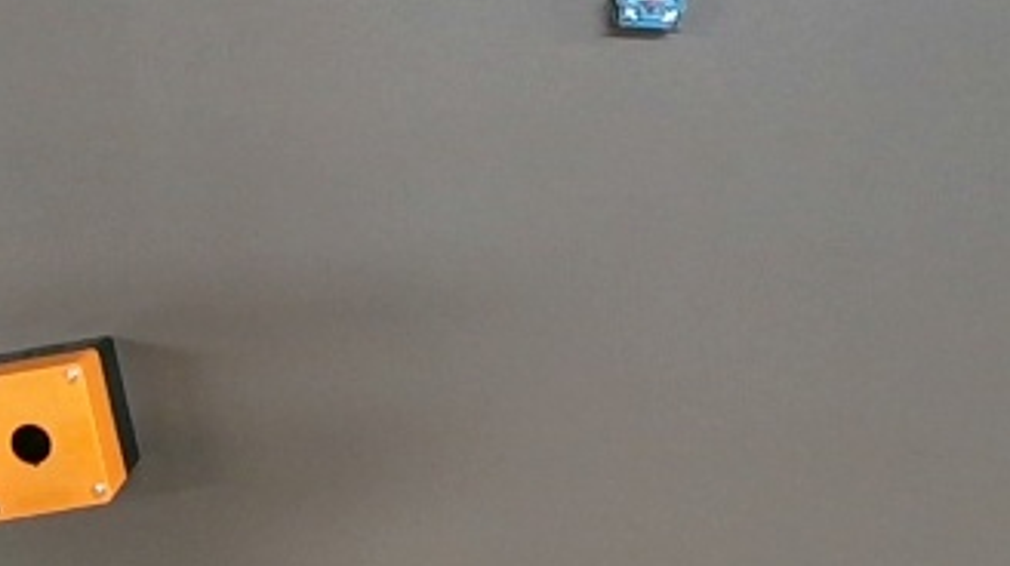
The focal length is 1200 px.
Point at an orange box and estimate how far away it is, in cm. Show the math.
Position in the image: (44, 416)
Endpoints: (28, 352), (62, 509)
Apparent size = √((62 − 28)² + (509 − 352)²) = 161 px
Physical size ≈ 8.5 cm
Depth = focal length × physical size ÷ apparent size = 1200 × 8.5 ÷ 161 = 63.4 cm
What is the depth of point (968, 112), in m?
0.656
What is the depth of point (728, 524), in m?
0.694
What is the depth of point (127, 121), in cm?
66.0
